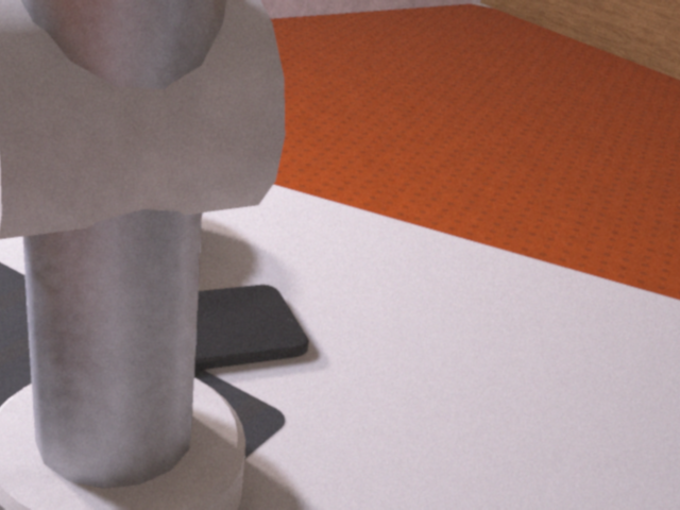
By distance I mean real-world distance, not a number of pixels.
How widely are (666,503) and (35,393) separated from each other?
12.72 inches

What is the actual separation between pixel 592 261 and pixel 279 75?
2.16 m

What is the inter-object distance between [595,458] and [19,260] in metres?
0.39

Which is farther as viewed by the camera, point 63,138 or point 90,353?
point 90,353

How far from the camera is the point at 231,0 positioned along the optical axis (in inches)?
13.14

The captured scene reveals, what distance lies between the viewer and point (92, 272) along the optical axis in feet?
1.13

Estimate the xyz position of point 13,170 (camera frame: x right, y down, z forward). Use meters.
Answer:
(-0.106, -0.027, 0.294)

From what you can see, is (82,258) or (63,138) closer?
(63,138)

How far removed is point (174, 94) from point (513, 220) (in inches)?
90.25

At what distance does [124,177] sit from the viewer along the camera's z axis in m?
0.32

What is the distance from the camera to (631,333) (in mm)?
630

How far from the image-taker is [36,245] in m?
0.35

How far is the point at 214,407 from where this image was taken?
454mm

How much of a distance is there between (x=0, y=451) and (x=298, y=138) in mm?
2520

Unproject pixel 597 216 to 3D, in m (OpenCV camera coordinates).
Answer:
(0.726, -0.109, 2.628)

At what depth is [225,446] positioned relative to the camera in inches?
16.92

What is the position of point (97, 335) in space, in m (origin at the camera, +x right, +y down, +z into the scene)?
(-0.095, 0.032, 0.358)

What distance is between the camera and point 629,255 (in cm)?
243.5

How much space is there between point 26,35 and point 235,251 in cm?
38.0

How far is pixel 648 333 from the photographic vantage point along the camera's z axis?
0.63 meters

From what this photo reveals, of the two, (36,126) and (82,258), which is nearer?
(36,126)
